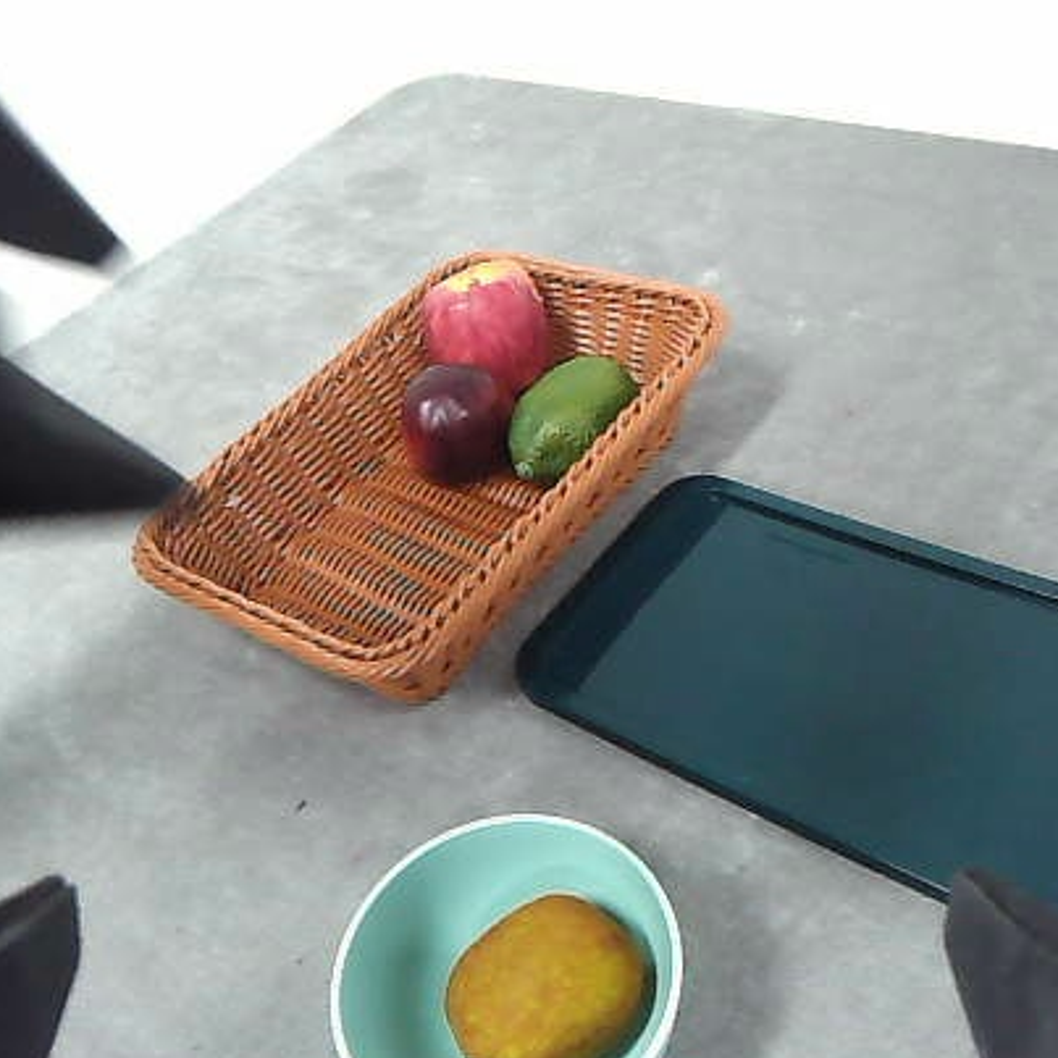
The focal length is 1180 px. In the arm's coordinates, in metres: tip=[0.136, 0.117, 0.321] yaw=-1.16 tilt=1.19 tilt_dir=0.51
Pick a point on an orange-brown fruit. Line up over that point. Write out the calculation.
Orange-brown fruit: at (547, 991)
Spot straight below the gripper: below the picture
Offset right in the picture ≈ -0.051 m
Offset up in the picture ≈ 0.135 m
Picture right, in the arm's axes = (cos(yaw), sin(yaw)) = (cos(-1.16), sin(-1.16)) = (0.399, -0.917)
Picture up, in the arm's axes = (-sin(yaw), cos(yaw)) = (0.917, 0.399)
Move = offset right × picture right + offset up × picture up = -0.051 × (0.399, -0.917) + 0.135 × (0.917, 0.399) = (0.103, 0.101) m
Target = tip + move = (0.136, 0.117) + (0.103, 0.101) = (0.239, 0.218) m
Length of the move = √(0.103² + 0.101²) = 0.144 m
Already lined up (within 0.02 m)? 0.144 ≥ 0.02, so no
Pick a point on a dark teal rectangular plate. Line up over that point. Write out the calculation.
Dark teal rectangular plate: at (875, 686)
Spot straight below the gripper: below the picture
Offset right in the picture ≈ 0.087 m
Offset up in the picture ≈ 0.276 m
Picture right, in the arm's axes = (cos(yaw), sin(yaw)) = (cos(-1.16), sin(-1.16)) = (0.399, -0.917)
Picture up, in the arm's axes = (-sin(yaw), cos(yaw)) = (0.917, 0.399)
Move = offset right × picture right + offset up × picture up = 0.087 × (0.399, -0.917) + 0.276 × (0.917, 0.399) = (0.288, 0.030) m
Target = tip + move = (0.136, 0.117) + (0.288, 0.030) = (0.424, 0.147) m
Length of the move = √(0.288² + 0.030²) = 0.290 m
Already lined up (within 0.02 m)? 0.290 ≥ 0.02, so no
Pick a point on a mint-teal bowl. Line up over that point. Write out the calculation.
Mint-teal bowl: at (408, 925)
Spot straight below the gripper: below the picture
Offset right in the picture ≈ -0.106 m
Offset up in the picture ≈ 0.173 m
Picture right, in the arm's axes = (cos(yaw), sin(yaw)) = (cos(-1.16), sin(-1.16)) = (0.399, -0.917)
Picture up, in the arm's axes = (-sin(yaw), cos(yaw)) = (0.917, 0.399)
Move = offset right × picture right + offset up × picture up = -0.106 × (0.399, -0.917) + 0.173 × (0.917, 0.399) = (0.116, 0.166) m
Target = tip + move = (0.136, 0.117) + (0.116, 0.166) = (0.252, 0.283) m
Length of the move = √(0.116² + 0.166²) = 0.203 m
Already lined up (within 0.02 m)? 0.203 ≥ 0.02, so no
